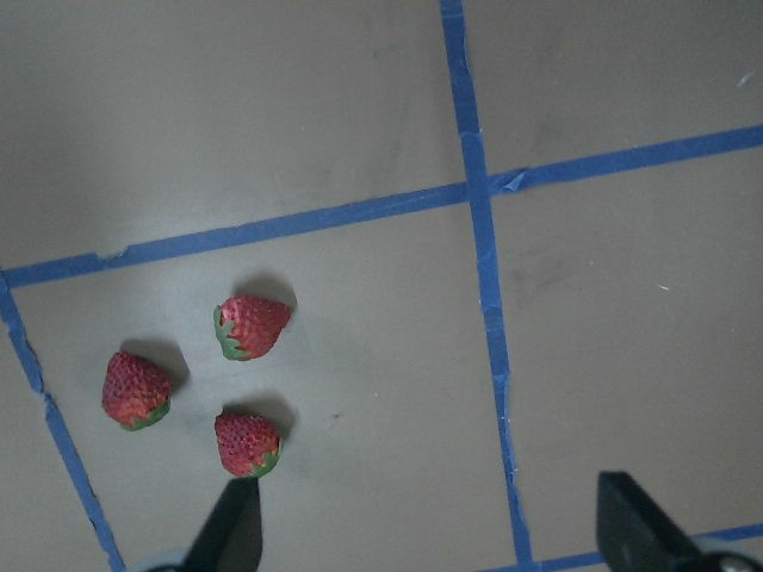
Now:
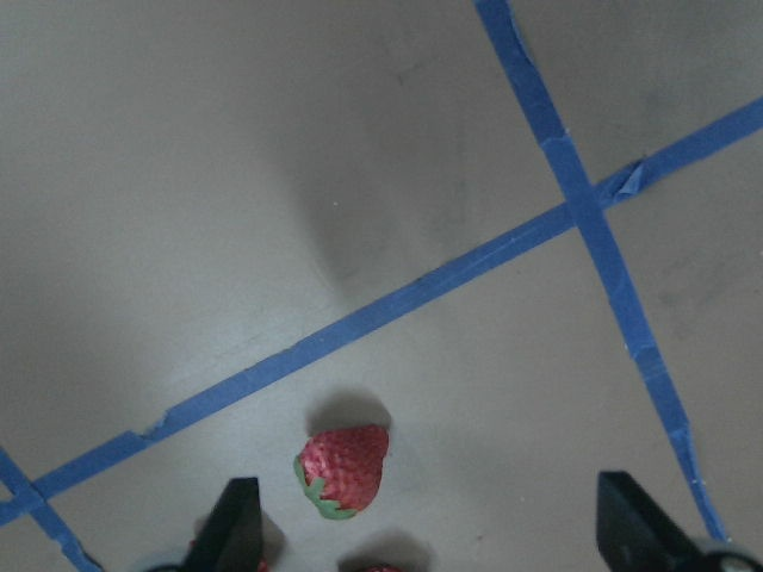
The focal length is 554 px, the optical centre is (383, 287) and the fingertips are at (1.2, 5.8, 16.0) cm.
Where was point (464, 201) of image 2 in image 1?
[395, 158]
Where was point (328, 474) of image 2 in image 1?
[238, 321]
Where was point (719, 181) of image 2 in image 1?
[575, 202]
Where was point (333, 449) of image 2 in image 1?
[246, 305]
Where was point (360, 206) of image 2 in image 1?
[320, 137]
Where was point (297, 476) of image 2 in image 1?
[214, 320]
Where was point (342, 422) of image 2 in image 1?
[259, 294]
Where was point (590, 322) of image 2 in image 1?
[460, 275]
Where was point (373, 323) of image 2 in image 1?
[304, 227]
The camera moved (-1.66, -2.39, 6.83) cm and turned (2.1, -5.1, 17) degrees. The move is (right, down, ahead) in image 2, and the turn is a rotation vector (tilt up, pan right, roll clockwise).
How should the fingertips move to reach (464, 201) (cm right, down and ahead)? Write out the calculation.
Same point in image 1: (395, 158)
Lens distortion: small
With the camera's turn undone = (395, 158) rotated by (-2.1, 5.1, -17) degrees = (408, 173)
Shift in x = 408 − 464 = -56 px
Pixels from centre = 408 − 383 = 25 px
Depth = (focal length × move right − pixels from centre × move ahead) / shift = (554 × (-1.66) − 25 × 6.83) / (-56) = (-919.64 − 170.75) / (-56) = -1090.39 / (-56) = 19.5 cm
Right of the camera = (x − centre x) × depth / focal length = (464 − 383) × 19.5 / 554 = 2.9 cm
Down from the camera = (y − centre y) × depth / focal length = (201 − 287) × 19.5 / 554 = -3.0 cm
From the fingertips = (right, down, depth) − fingertips = (2.9, -3.0, 19.5) − (1.2, 5.8, 16.0) = (1.7, -8.8, 3.5) cm
If I closed now, would that point be between the fingertips? no
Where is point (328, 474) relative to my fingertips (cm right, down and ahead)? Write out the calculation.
Same point in image 1: (238, 321)
Lens distortion: small
With the camera's turn undone = (238, 321) rotated by (-2.1, 5.1, -17) degrees = (307, 374)
Shift in y = 374 − 474 = -100 px
Pixels from centre = 374 − 287 = 87 px
Depth = (focal length × move down − pixels from centre × move ahead) / shift = (554 × (-2.39) − 87 × 6.83) / (-100) = (-1324.06 − 594.21) / (-100) = -1918.27 / (-100) = 19.2 cm
Right of the camera = (x − centre x) × depth / focal length = (328 − 383) × 19.2 / 554 = -1.9 cm
Down from the camera = (y − centre y) × depth / focal length = (474 − 287) × 19.2 / 554 = 6.5 cm
From the fingertips = (right, down, depth) − fingertips = (-1.9, 6.5, 19.2) − (1.2, 5.8, 16.0) = (-3.1, 0.7, 3.2) cm
If I closed now, would that point be between the fingertips? no
